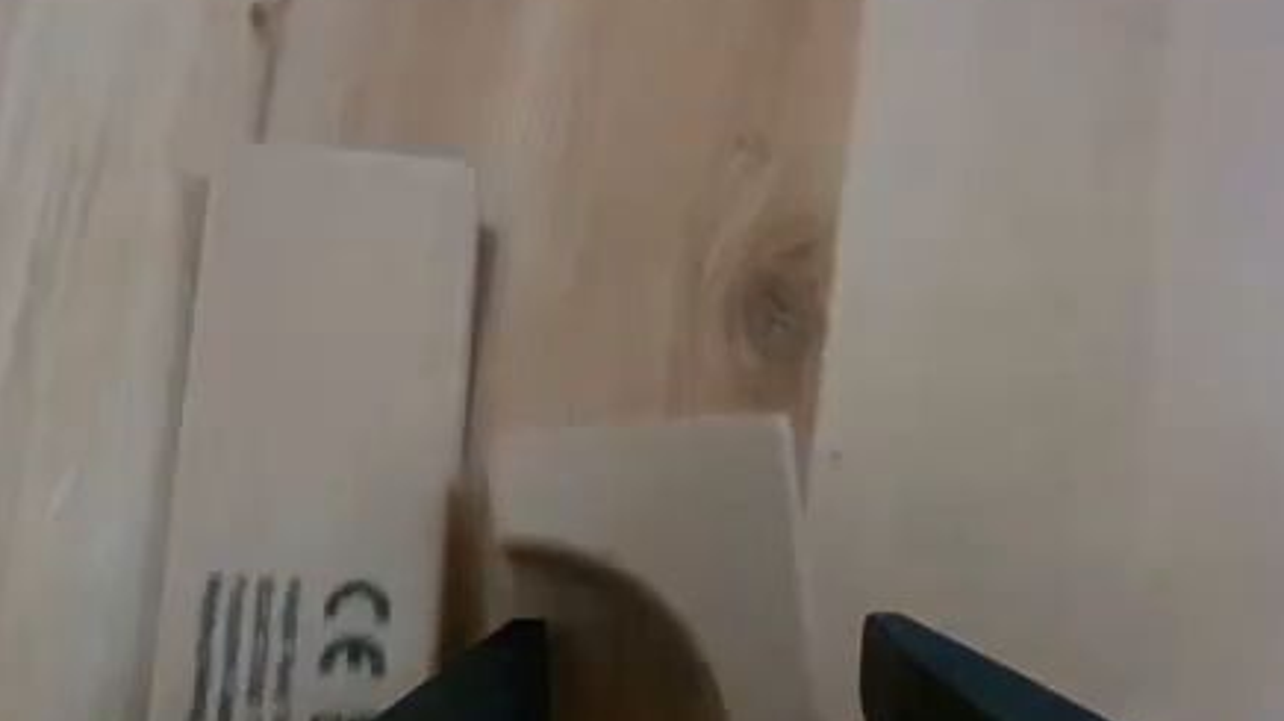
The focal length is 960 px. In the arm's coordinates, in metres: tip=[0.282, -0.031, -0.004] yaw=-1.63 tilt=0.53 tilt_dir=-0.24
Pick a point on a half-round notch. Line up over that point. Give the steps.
Half-round notch: pixel (631, 716)
Going straight down, the gripper lands at: (704, 662)
Error right in the image ≈ -0.009 m
Error up in the image ≈ -0.007 m
Image right, in the arm's axes = (cos(yaw), sin(yaw)) = (cos(-1.63), sin(-1.63)) = (-0.059, -0.998)
Image up, in the arm's axes = (-sin(yaw), cos(yaw)) = (0.998, -0.059)
Move = error right × image right + error up × image up = -0.009 × (-0.059, -0.998) + (-0.007) × (0.998, -0.059) = (-0.006, 0.009) m
Target = tip + move = (0.282, -0.031) + (-0.006, 0.009) = (0.276, -0.022) m
Length of the move = √((-0.006)² + 0.009²) = 0.011 m
Lined up before moving (within 0.02 m)? 0.011 < 0.02, so yes
